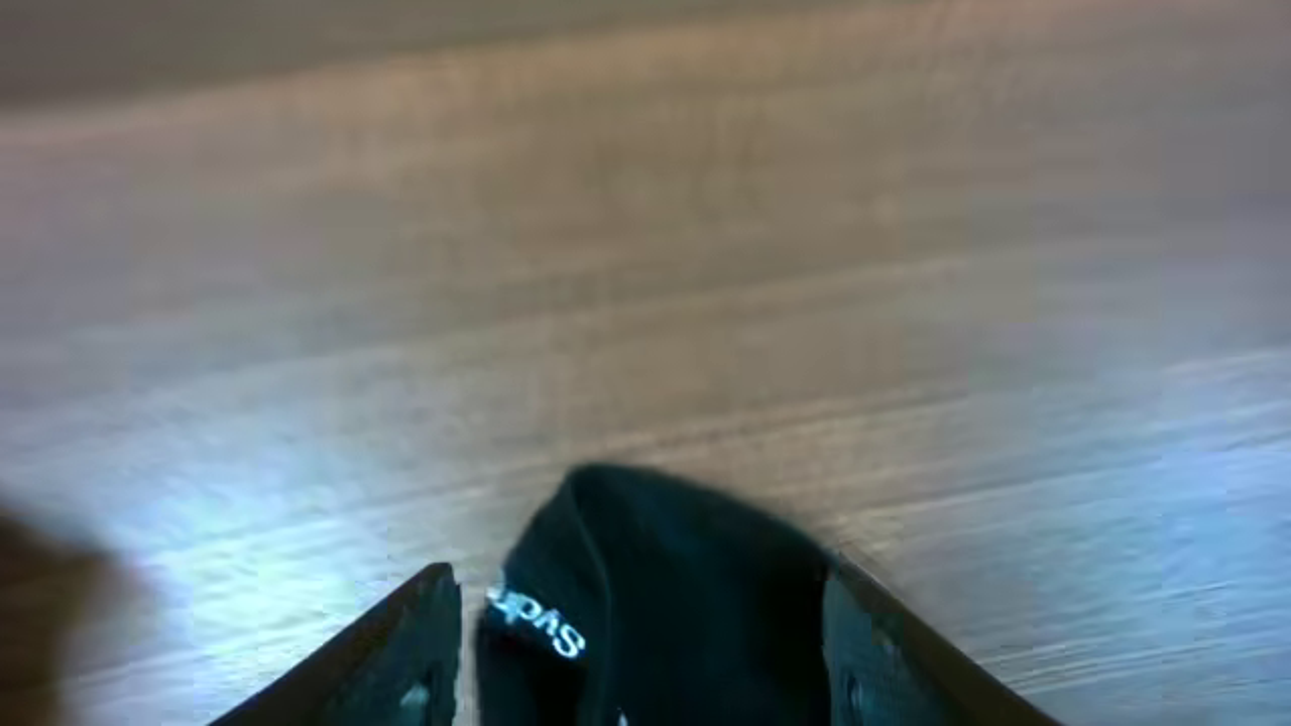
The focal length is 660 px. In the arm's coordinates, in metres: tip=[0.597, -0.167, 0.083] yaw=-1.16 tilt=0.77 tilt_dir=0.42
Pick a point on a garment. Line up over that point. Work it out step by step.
Garment: pixel (674, 616)
Where the gripper would land: (644, 586)
Offset right in the image: about 0.008 m
Offset up in the image: about -0.008 m
Image right, in the arm's axes = (cos(yaw), sin(yaw)) = (cos(-1.16), sin(-1.16)) = (0.399, -0.917)
Image up, in the arm's axes = (-sin(yaw), cos(yaw)) = (0.917, 0.399)
Move = offset right * image right + offset up * image up = 0.008 * (0.399, -0.917) + (-0.008) * (0.917, 0.399) = (-0.004, -0.011) m
Goal = tip + move = (0.597, -0.167) + (-0.004, -0.011) = (0.593, -0.178) m
Length of the move = sqrt((-0.004)^2 + (-0.011)^2) = 0.012 m
Lined up before moving (within 0.02 m)? 0.012 < 0.02, so yes
